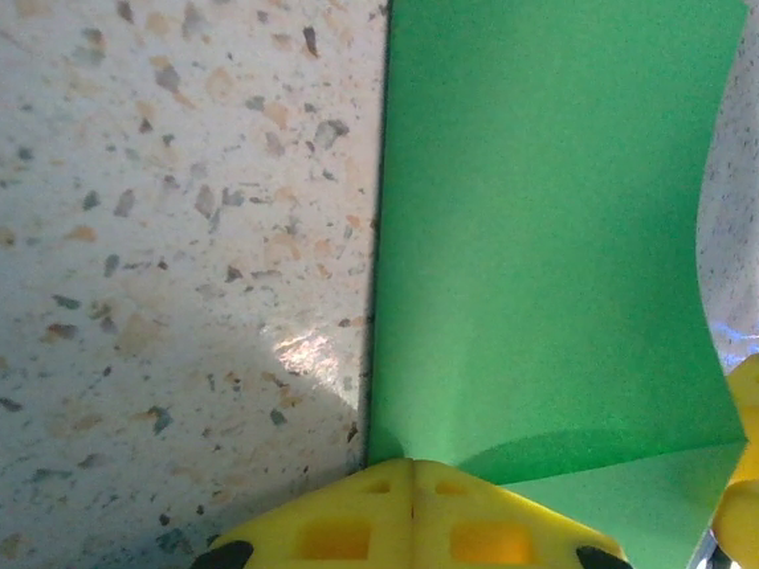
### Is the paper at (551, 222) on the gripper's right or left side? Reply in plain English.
From what I can see, right.

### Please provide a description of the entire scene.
A thin green sheet with a curved right edge and a crease near the bottom extends up the right half of the view. The surface to its left is pale and speckled with grey, brown and tan flecks, and it has a bright reflection on it. Yellow gripper jaws with rectangular openings meet at the bottom, and other yellow parts are partly visible at the lower right.

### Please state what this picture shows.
The picture shows a green, paper-like sheet on a pale speckled surface, with yellow gripper jaws at the bottom edge.

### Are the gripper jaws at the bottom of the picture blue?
No, the gripper jaws are yellow.

